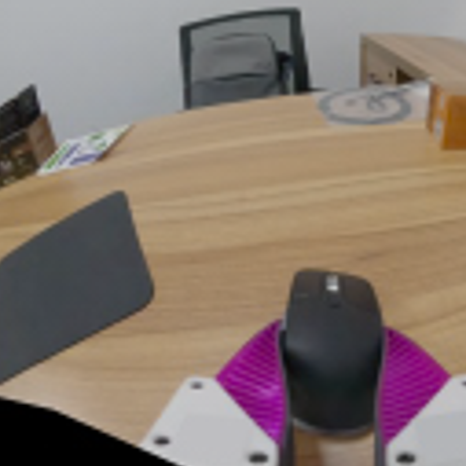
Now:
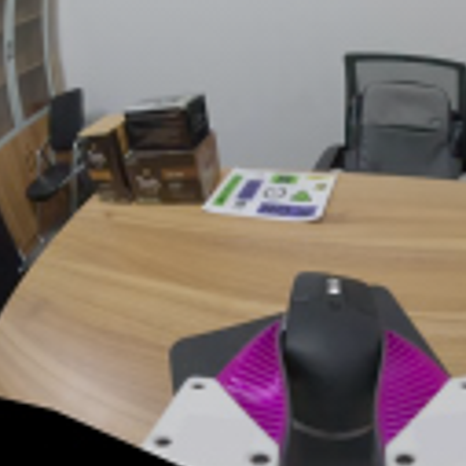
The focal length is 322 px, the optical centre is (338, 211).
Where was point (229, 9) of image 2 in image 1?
[99, 13]
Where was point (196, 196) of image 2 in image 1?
[33, 165]
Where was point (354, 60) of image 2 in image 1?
[188, 30]
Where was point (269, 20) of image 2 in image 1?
[133, 15]
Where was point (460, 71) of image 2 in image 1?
[292, 16]
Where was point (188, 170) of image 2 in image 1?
[25, 146]
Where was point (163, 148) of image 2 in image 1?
[10, 134]
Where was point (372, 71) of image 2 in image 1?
[205, 35]
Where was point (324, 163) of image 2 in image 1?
hidden
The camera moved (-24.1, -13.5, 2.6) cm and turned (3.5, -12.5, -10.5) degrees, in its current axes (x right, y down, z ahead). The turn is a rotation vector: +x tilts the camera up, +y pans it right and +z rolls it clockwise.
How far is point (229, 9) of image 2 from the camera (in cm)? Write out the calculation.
Match in image 1: (99, 13)
Lens distortion: too large to triangulate
Depth ≈ 133.7 cm
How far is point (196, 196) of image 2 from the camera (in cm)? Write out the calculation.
Match in image 1: (33, 165)
Lens distortion: too large to triangulate
Depth ≈ 49.7 cm
